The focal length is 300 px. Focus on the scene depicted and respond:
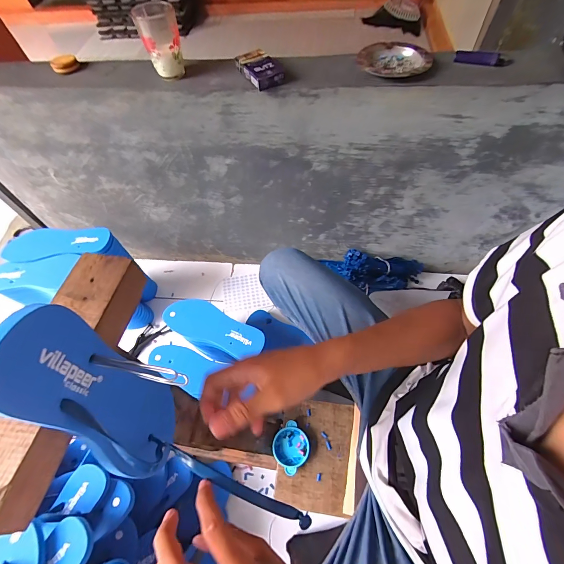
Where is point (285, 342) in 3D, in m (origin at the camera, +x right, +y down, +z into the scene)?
(0.009, 0.148, 0.740)

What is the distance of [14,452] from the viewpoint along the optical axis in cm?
21.1

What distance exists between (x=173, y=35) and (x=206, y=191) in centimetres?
29.7

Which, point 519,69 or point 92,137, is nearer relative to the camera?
point 519,69

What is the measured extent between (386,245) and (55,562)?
2.851 ft

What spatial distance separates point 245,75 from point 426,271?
26.92 inches

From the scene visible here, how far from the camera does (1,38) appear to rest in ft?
2.588

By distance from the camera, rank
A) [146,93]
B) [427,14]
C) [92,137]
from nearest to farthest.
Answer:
1. [146,93]
2. [92,137]
3. [427,14]

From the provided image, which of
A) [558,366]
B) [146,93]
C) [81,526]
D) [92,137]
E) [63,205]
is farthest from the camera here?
[63,205]

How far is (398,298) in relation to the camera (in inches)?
28.67

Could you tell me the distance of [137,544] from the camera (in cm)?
52.4

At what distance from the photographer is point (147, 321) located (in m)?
0.862

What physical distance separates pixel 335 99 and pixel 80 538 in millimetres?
793

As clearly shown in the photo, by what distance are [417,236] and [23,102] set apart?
88.6 centimetres

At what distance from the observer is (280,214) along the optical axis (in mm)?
758

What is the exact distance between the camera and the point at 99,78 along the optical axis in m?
0.548

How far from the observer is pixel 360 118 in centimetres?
53.7

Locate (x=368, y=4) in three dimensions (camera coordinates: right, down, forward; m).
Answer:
(0.470, -1.508, 1.636)

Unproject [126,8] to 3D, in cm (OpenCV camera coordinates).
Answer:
(-79.1, -139.2, 153.3)

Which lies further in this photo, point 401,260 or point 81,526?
point 401,260

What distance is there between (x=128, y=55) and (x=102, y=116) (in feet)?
4.999

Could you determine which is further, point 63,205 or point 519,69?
point 63,205

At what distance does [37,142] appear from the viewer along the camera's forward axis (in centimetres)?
64.5
